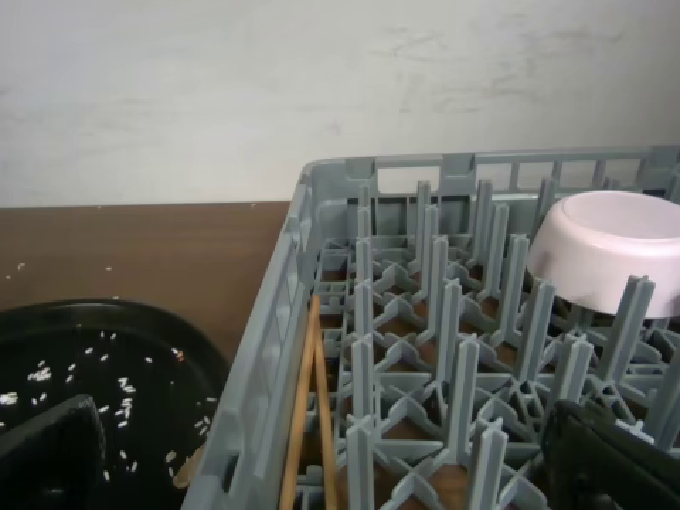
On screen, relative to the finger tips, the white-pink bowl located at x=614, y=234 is higher.
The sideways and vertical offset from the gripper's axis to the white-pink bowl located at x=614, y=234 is 0.195 metres to the right and 0.042 metres down.
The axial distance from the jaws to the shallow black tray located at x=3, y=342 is 0.259 metres.
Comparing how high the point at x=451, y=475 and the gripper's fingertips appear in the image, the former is lower.
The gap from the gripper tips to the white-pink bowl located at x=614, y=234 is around 0.289 metres.
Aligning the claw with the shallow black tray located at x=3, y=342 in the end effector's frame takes 0.277 metres to the left and 0.167 metres down.
